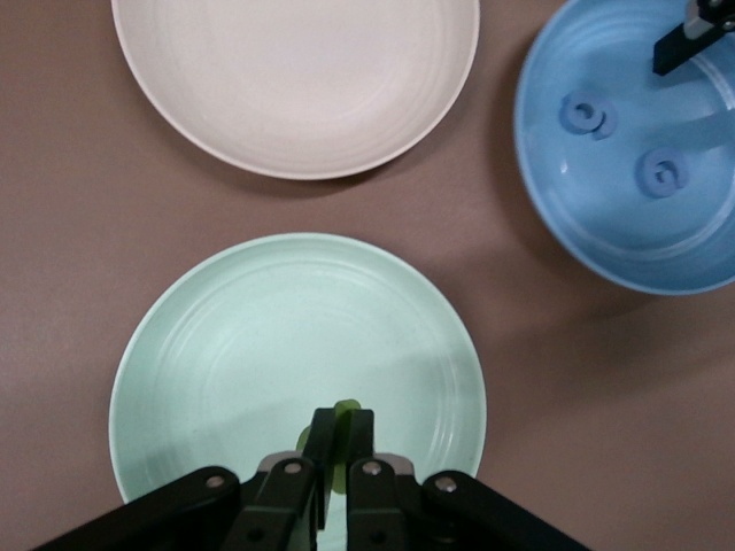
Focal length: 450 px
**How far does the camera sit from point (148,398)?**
I'd estimate 23.5 cm.

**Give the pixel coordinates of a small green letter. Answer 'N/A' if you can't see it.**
(346,410)

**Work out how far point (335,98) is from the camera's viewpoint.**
Its depth is about 26.4 cm.

